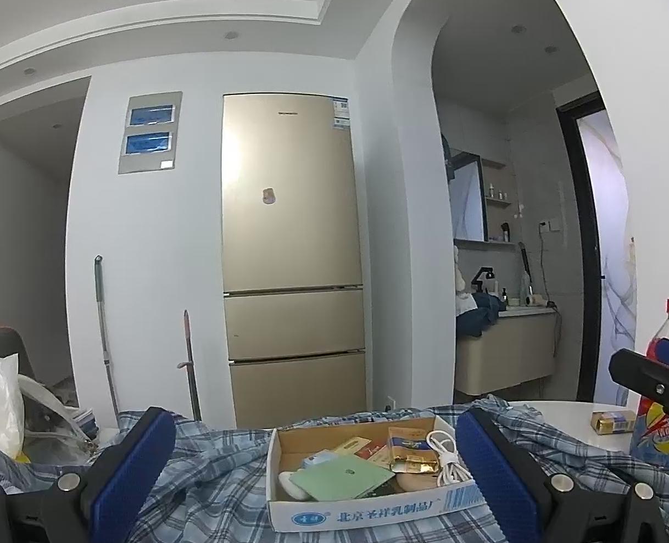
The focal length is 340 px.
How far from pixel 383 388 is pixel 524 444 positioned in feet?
4.667

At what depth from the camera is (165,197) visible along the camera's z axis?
1590mm

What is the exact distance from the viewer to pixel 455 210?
2.206 meters

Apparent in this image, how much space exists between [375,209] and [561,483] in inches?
70.17

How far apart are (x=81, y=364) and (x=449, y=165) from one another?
7.338 feet

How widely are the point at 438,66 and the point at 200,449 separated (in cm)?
225.5

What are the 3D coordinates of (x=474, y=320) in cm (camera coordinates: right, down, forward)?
(66.8, 21.7, 149.3)

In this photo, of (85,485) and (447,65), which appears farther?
(447,65)

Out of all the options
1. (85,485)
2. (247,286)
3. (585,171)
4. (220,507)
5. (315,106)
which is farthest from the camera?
(585,171)

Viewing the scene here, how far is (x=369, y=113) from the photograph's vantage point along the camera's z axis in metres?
1.801

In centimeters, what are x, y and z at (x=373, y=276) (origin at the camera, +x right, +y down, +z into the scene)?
(21.4, 2.9, 185.9)

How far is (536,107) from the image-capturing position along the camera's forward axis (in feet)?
6.341

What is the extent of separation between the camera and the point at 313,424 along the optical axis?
47.5 centimetres

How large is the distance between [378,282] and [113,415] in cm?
163.3

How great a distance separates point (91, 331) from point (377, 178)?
5.717 feet

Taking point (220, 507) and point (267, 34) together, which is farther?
point (267, 34)

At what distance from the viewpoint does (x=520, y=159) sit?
7.121ft

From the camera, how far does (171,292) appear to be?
1.570 meters

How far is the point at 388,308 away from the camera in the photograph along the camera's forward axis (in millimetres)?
1684

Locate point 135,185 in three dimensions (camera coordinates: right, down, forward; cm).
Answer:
(-105.2, -49.1, 154.7)

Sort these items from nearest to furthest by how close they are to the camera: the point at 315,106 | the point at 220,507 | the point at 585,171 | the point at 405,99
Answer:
the point at 220,507 → the point at 315,106 → the point at 405,99 → the point at 585,171

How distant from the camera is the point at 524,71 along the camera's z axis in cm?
165.8

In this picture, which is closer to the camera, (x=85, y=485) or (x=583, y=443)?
(x=85, y=485)
